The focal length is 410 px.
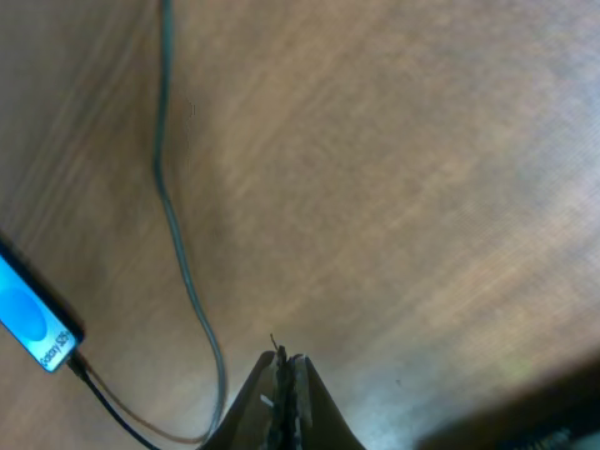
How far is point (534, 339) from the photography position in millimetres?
223

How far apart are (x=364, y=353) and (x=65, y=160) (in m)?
0.252

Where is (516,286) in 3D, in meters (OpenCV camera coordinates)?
(0.115, 0.033, 0.217)

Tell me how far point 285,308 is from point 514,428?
0.509 ft

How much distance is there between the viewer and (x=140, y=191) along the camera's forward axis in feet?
0.915

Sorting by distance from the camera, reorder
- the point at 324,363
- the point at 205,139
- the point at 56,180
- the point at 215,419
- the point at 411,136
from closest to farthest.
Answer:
1. the point at 411,136
2. the point at 205,139
3. the point at 324,363
4. the point at 56,180
5. the point at 215,419

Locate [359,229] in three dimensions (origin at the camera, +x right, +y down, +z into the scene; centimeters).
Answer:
(3.4, 0.3, 23.5)

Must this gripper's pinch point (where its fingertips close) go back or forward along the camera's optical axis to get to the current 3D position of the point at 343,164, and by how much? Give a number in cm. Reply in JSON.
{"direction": "forward", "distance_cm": 13.1}

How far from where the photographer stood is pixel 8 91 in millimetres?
291

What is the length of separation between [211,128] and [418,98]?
12.0 centimetres

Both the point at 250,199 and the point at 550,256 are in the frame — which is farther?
the point at 250,199

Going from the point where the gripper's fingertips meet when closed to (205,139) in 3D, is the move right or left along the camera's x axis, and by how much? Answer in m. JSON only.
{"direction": "left", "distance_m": 0.056}

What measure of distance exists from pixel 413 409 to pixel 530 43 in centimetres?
21.8

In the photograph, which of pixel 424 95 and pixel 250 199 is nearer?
pixel 424 95

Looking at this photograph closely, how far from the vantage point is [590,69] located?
177mm

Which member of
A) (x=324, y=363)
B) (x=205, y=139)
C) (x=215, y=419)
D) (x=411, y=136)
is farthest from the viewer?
(x=215, y=419)

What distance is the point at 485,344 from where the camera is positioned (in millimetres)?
233

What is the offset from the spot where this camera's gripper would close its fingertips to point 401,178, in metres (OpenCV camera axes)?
(0.057, -0.060, 0.123)

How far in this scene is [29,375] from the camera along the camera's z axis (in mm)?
402

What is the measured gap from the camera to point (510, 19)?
0.592ft

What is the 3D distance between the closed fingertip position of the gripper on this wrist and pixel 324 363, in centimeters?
18.9

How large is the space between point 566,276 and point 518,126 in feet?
0.264

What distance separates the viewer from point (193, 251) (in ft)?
0.919

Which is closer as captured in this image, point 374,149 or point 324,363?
point 374,149

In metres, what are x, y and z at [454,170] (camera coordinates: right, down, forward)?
(0.078, -0.028, 0.208)

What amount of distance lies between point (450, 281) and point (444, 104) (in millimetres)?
96

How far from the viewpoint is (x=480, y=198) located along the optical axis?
0.208 m
